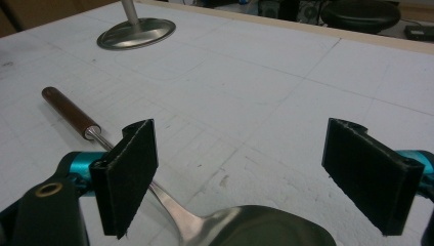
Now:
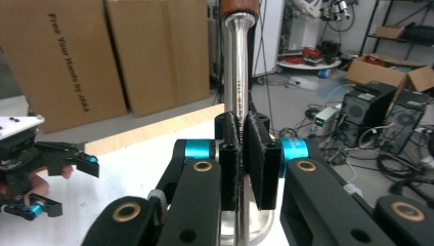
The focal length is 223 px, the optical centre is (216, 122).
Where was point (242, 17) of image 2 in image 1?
moved
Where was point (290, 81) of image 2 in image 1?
[215, 9]
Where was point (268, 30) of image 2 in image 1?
out of view
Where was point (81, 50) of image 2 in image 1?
out of view
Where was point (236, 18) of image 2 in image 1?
moved
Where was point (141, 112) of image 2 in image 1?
hidden
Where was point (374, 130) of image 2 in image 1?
hidden
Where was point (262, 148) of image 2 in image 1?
on the gripper
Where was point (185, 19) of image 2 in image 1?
out of view
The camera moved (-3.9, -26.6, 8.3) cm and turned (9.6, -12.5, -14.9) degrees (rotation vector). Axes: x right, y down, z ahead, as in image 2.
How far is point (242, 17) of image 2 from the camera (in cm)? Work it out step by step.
Same point in image 1: it moved, so can't triangulate
Depth ≈ 12.5 cm
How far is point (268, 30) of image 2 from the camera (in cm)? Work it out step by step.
Same point in image 1: out of view, so can't triangulate
Depth ≈ 226.4 cm
